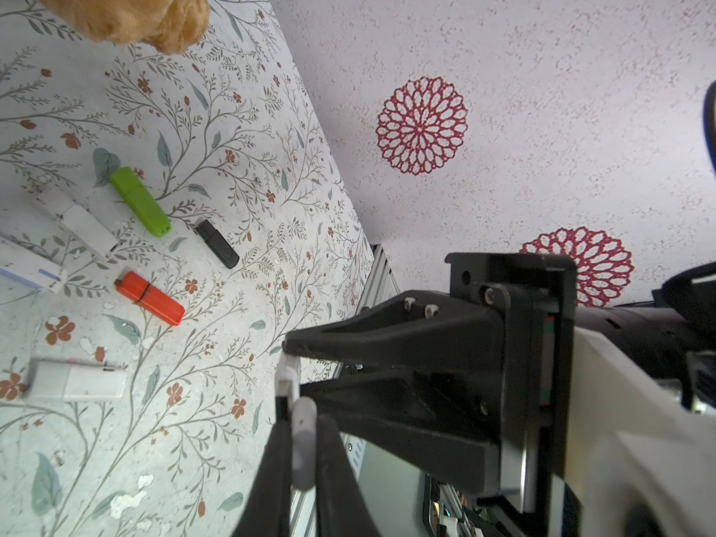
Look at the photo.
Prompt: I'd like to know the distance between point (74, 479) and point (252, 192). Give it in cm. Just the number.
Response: 30.9

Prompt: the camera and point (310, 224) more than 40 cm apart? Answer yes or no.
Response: Yes

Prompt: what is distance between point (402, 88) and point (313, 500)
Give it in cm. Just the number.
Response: 67.8

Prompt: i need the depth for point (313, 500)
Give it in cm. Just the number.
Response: 6.2

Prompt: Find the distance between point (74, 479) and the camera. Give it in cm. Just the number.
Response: 16.7

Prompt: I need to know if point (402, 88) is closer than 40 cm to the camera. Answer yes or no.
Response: No

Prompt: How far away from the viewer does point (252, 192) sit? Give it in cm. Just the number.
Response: 37.8

